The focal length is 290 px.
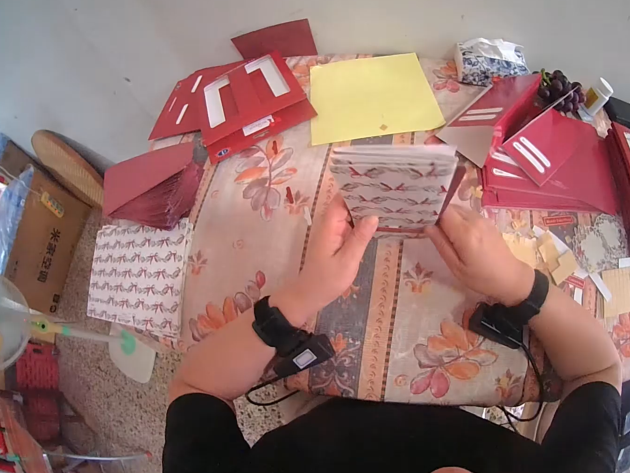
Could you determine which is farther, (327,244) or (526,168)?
(526,168)

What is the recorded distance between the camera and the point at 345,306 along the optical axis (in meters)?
0.346

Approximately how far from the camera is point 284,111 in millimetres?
457

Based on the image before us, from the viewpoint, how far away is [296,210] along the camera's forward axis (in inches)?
15.75

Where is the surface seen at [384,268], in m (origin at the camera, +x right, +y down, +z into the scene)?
(0.086, 0.040, 0.348)

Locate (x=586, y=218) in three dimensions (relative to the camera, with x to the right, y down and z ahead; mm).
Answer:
(410, -21, 290)

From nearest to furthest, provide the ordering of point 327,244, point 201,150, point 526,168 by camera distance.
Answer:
point 327,244 → point 526,168 → point 201,150

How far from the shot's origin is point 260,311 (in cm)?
30.1

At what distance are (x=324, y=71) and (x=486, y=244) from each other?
0.435 meters

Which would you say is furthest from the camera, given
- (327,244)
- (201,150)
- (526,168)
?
(201,150)

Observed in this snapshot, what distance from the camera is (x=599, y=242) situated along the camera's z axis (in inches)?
10.43

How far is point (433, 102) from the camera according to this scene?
1.357ft

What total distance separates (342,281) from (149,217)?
0.309 metres

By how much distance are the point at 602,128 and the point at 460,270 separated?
491 mm

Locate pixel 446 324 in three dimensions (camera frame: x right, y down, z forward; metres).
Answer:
(0.156, 0.109, 0.311)

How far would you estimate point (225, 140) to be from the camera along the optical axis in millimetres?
463

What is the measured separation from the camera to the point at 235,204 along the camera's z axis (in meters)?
0.426

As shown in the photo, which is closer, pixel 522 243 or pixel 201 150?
pixel 522 243

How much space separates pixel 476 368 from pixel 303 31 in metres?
0.636

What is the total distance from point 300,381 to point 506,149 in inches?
17.09

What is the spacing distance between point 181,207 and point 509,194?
482mm

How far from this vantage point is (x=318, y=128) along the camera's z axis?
43.7 cm

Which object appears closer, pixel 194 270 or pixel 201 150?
pixel 194 270
